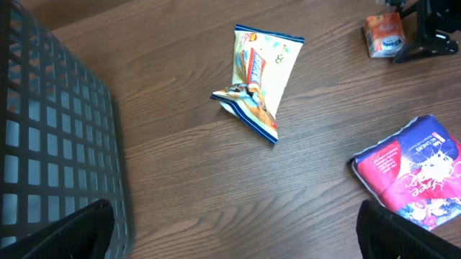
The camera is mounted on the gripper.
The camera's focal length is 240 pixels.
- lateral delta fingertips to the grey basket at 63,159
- Left: 0.200 m
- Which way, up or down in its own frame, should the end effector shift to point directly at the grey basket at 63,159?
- Down
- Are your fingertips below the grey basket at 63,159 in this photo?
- Yes
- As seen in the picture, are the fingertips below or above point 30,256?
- Above
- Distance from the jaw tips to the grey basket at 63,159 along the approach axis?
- ~0.161 m
